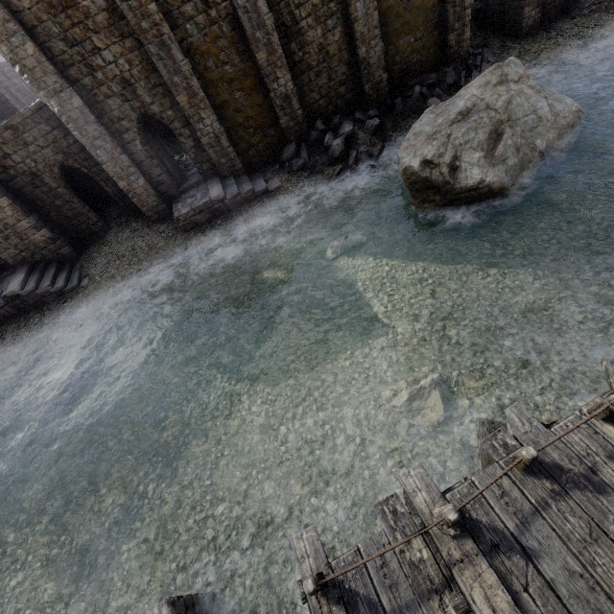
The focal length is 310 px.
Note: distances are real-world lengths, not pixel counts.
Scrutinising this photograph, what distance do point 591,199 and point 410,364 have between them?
9.32 metres

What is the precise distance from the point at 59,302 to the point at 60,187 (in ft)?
20.4

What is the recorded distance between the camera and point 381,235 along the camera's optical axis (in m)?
13.4

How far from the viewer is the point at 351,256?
518 inches

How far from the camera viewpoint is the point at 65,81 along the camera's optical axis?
1316cm

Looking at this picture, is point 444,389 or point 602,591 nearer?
point 602,591

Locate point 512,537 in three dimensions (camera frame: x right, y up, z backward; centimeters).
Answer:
(301, -338, -449)

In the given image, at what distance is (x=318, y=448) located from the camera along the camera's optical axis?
8695mm

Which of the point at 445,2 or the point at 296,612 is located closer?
the point at 296,612

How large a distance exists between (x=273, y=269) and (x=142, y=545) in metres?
10.5

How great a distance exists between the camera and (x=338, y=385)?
975cm

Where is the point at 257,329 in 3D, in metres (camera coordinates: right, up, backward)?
(-1.98, -0.90, -12.30)

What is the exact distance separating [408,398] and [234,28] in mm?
17230

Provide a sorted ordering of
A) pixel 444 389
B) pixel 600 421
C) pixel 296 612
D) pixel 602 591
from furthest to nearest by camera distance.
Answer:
1. pixel 444 389
2. pixel 296 612
3. pixel 600 421
4. pixel 602 591

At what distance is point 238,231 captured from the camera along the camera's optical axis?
53.2 feet

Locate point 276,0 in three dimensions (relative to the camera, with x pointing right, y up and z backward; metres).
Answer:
(-1.35, 13.74, -13.76)

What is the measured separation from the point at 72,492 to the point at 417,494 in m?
11.5

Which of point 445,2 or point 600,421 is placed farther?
point 445,2

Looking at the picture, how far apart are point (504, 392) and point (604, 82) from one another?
17560mm

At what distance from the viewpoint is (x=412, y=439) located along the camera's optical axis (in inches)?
316

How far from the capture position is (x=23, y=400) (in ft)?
45.3

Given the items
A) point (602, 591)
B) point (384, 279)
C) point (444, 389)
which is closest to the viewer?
point (602, 591)

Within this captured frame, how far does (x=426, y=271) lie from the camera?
11484 mm
